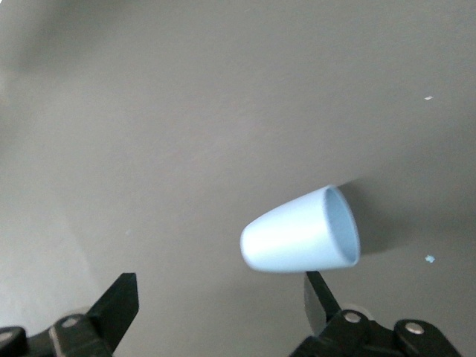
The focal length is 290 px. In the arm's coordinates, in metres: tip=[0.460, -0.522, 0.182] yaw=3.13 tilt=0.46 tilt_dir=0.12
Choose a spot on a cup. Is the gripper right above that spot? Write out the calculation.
Cup: pixel (308, 234)
Spot straight below the gripper: (286, 229)
Offset right in the image ~ 0.022 m
Offset up in the image ~ 0.000 m
Image right, in the arm's axes = (cos(yaw), sin(yaw)) = (cos(3.13), sin(3.13)) = (-1.000, 0.012)
Image up, in the arm's axes = (-sin(yaw), cos(yaw)) = (-0.012, -1.000)
Move = offset right * image right + offset up * image up = 0.022 * (-1.000, 0.012) + 0.000 * (-0.012, -1.000) = (-0.022, 0.000) m
Target = tip + move = (0.460, -0.522) + (-0.022, 0.000) = (0.438, -0.522) m
Length of the move = sqrt((-0.022)**2 + 0.000**2) = 0.022 m
Lined up (within 0.02 m)? 0.022 >= 0.02, so no
